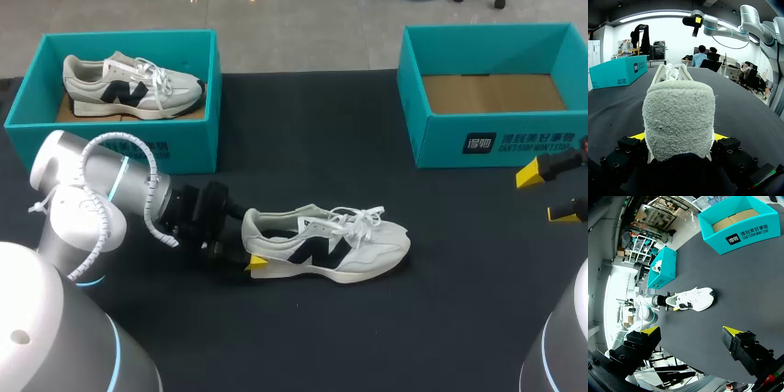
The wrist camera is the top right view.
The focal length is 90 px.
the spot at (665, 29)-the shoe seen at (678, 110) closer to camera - The shoe seen at (678, 110).
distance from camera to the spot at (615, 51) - 2.16 m.
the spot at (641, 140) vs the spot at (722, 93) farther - The spot at (722, 93).
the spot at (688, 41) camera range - 2.60 m.
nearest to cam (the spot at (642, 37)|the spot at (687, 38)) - The spot at (642, 37).
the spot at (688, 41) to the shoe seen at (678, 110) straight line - 3.25 m.
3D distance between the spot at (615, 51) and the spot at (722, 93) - 3.88 m.
